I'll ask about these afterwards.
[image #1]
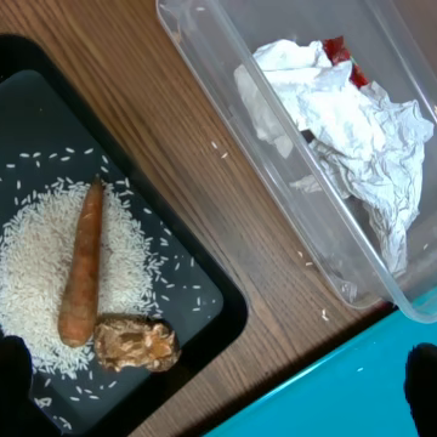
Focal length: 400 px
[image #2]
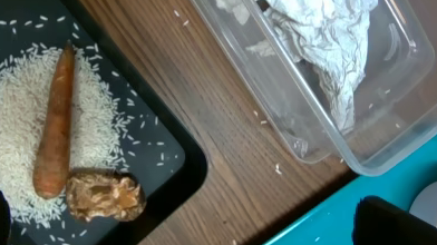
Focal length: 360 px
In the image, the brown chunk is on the left.
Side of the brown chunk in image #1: left.
